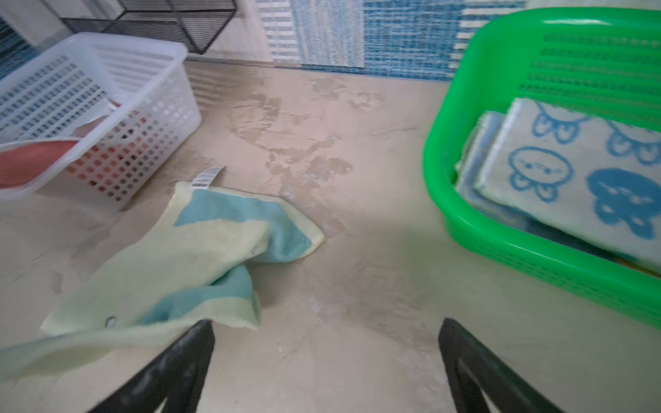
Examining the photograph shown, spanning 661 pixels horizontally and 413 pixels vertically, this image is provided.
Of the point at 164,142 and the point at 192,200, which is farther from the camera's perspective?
the point at 164,142

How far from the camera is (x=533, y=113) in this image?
242mm

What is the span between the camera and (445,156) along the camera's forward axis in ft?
0.610

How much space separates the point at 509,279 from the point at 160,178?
0.465 meters

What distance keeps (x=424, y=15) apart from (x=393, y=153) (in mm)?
203

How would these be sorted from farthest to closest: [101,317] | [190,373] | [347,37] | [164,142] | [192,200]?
[347,37] > [164,142] > [192,200] > [101,317] > [190,373]

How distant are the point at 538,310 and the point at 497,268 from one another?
0.133 feet

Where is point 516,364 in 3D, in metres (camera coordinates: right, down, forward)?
(0.151, 0.120, 0.185)

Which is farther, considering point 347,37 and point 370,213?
point 347,37

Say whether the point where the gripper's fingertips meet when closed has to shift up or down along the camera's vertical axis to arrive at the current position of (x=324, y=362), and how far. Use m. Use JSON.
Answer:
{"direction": "down", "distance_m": 0.082}

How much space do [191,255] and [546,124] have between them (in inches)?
15.59

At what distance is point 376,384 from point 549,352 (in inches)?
5.50

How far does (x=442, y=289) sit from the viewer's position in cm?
22.0

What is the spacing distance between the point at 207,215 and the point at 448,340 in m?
0.281

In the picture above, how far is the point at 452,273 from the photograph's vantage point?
0.225m

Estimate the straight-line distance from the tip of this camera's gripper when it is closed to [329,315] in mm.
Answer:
141

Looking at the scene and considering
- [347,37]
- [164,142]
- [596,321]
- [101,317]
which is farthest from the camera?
[347,37]

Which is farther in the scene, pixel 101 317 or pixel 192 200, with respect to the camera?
pixel 192 200

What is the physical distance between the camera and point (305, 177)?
31.3 centimetres

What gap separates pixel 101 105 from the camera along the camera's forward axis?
1.601 feet

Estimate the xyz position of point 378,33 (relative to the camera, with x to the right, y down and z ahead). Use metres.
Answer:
(0.083, -0.258, 0.376)

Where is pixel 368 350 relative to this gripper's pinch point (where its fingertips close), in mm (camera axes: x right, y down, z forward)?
(38, 71, 112)

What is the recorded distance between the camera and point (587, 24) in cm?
22.6

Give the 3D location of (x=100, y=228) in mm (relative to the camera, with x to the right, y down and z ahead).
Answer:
(-324, 33, 333)

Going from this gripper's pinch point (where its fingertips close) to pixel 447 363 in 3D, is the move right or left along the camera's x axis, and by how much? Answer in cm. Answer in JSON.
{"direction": "right", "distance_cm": 4.8}

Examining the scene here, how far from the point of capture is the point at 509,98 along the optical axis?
0.944 ft

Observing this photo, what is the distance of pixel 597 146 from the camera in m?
0.219
